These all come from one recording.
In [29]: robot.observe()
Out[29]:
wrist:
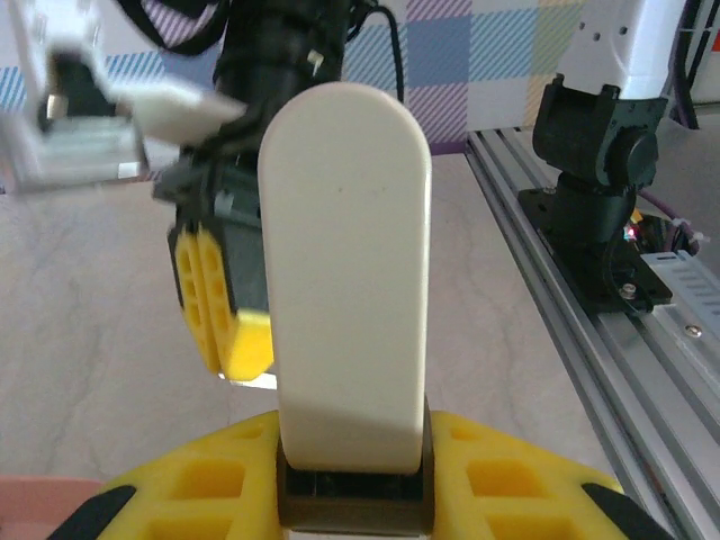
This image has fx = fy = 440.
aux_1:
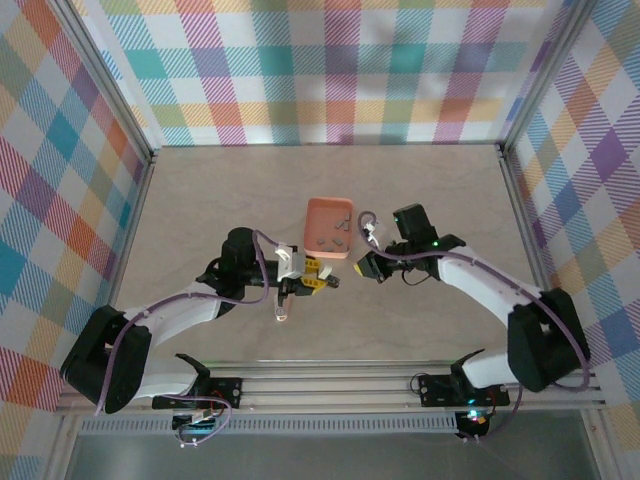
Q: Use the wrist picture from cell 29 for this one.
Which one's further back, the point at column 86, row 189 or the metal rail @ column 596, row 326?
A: The point at column 86, row 189
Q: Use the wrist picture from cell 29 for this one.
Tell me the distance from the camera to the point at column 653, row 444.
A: 0.267m
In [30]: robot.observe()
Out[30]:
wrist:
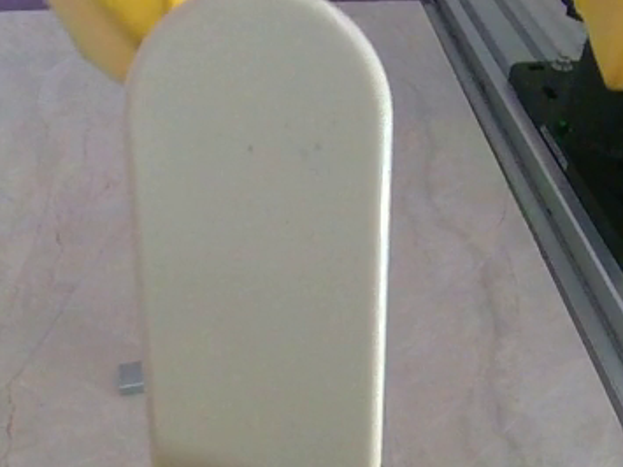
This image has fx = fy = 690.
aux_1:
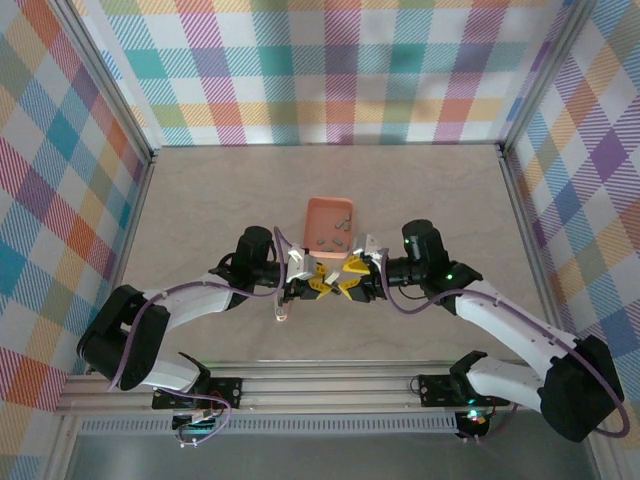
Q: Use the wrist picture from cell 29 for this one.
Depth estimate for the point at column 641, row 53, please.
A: 0.306m
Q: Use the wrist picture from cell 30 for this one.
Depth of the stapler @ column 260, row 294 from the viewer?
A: 0.062m
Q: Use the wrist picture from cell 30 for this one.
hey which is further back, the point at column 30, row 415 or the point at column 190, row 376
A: The point at column 30, row 415
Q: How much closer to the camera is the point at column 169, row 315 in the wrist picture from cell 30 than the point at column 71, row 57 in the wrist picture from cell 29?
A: 0.070m
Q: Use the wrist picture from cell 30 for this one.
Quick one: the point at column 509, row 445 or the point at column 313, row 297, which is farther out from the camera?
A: The point at column 509, row 445
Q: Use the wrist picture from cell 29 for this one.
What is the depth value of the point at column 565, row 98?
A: 0.350m
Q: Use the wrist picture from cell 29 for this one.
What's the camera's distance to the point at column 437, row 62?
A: 0.630m
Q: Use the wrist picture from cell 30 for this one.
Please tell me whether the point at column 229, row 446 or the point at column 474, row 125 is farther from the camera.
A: The point at column 474, row 125
